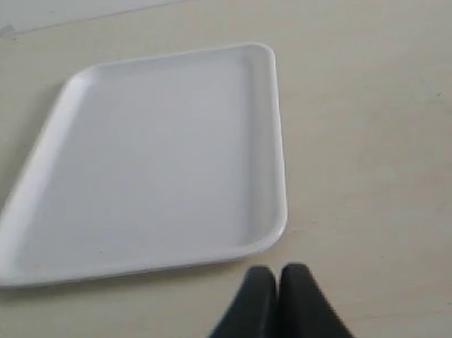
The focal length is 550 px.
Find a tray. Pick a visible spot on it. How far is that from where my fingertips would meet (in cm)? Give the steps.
Where the fingertips would meet: pixel (277, 304), depth ≈ 12.0 cm
Tray: pixel (153, 170), depth ≈ 40.9 cm
Ahead = object depth − fingertip depth = 40.9 − 12.0 = 28.9 cm
Right of the fingertips ≈ -9.2 cm
Down from the fingertips ≈ -2.3 cm
Straight-line distance = √(ahead² + right² + down²) = √(28.9² + (-9.2)² + (-2.3)²) = 30.4 cm
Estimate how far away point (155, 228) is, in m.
0.362
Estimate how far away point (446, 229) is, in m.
0.330
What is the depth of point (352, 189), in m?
0.368
